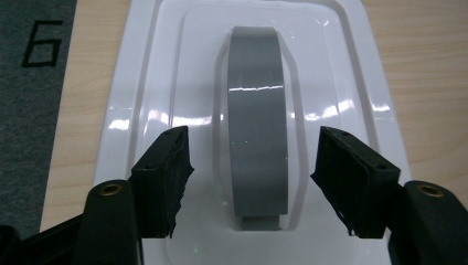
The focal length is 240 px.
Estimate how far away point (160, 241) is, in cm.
11.7
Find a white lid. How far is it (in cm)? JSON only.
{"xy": [137, 83], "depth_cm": 14.3}
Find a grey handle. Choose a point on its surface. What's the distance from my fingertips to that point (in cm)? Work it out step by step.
Where the fingertips would meet: at (254, 148), depth ≈ 11.4 cm
Grey handle: at (256, 120), depth ≈ 10.1 cm
Forward = object depth - fingertip depth = 10.1 - 11.4 = -1.3 cm
Right of the fingertips ≈ 0.0 cm
Down from the fingertips ≈ -1.2 cm
Distance = sqrt(forward^2 + right^2 + down^2) = sqrt((-1.3)^2 + 0.0^2 + (-1.2)^2) = 1.8 cm
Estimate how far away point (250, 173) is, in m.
0.102
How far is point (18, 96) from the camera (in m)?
0.793
